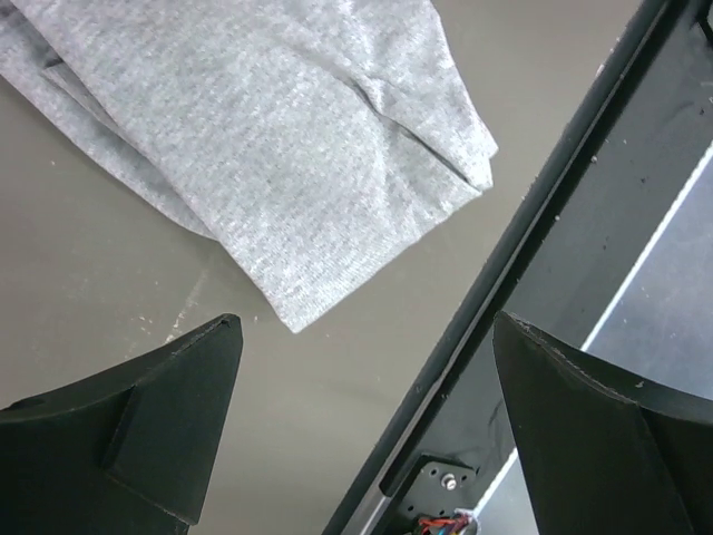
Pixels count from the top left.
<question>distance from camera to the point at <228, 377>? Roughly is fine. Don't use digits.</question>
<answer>one hundred thirty-six millimetres</answer>
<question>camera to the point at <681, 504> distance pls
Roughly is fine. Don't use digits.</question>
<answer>sixty-two millimetres</answer>
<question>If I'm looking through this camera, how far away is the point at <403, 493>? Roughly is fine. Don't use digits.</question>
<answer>three hundred seventy-nine millimetres</answer>
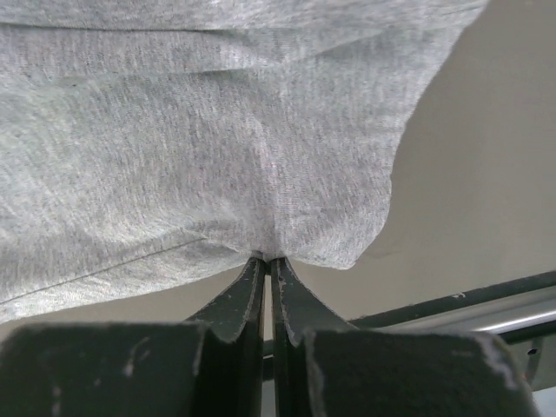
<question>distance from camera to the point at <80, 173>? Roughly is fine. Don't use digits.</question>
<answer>one hundred forty millimetres</answer>
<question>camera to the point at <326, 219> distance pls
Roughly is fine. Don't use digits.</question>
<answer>one hundred fifty-five millimetres</answer>
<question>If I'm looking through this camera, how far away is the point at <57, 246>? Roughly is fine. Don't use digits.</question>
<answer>one hundred fifty-five millimetres</answer>
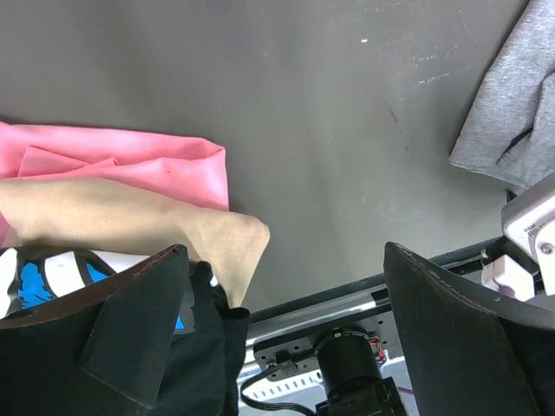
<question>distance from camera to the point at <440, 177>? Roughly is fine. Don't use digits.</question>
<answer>two hundred ninety-eight millimetres</answer>
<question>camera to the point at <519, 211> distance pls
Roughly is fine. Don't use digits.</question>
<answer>one hundred seventy-three millimetres</answer>
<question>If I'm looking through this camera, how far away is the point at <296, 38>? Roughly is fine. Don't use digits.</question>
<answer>two hundred twenty-two millimetres</answer>
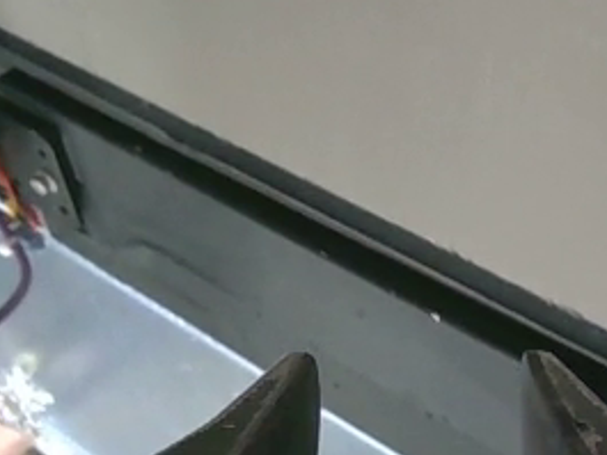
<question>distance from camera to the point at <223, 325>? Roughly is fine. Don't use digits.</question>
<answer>four hundred eighty-nine millimetres</answer>
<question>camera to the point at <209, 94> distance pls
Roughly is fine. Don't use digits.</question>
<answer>three hundred seventy-two millimetres</answer>
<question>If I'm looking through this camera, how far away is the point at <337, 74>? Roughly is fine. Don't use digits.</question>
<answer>three hundred ten millimetres</answer>
